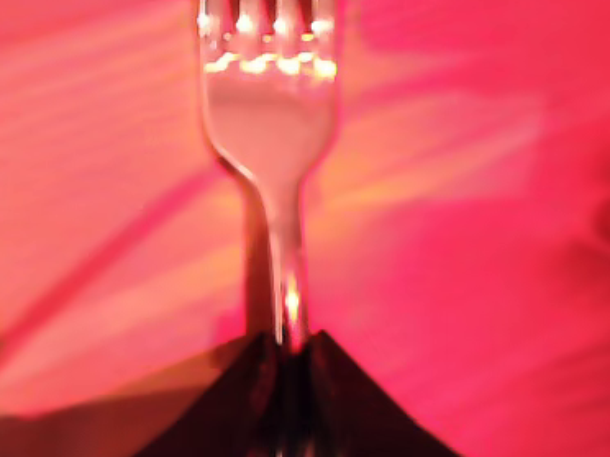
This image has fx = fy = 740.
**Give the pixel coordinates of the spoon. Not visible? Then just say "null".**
null

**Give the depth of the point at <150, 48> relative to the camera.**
13.8 centimeters

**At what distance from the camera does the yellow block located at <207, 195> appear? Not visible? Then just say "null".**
null

